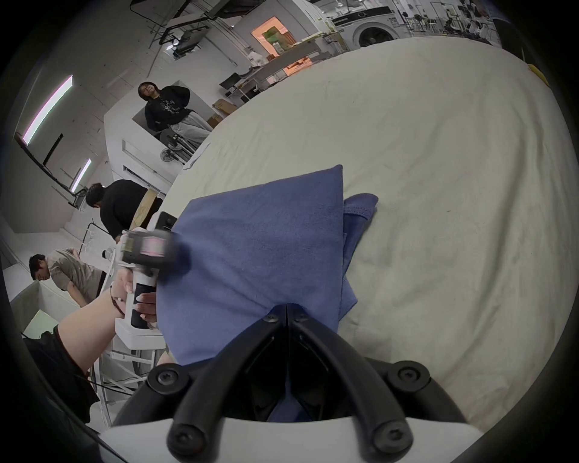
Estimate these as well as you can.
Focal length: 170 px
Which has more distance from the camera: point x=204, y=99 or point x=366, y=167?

point x=204, y=99

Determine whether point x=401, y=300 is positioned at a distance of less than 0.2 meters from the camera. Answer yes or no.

yes

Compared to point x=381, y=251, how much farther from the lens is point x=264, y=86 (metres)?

roughly 4.431 meters

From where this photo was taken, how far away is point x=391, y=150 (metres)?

roughly 0.123 meters

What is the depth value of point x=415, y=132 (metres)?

roughly 0.114 meters

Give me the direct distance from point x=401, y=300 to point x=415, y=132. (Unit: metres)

roughly 0.147 meters

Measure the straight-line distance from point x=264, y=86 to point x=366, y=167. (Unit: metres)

roughly 6.733 meters

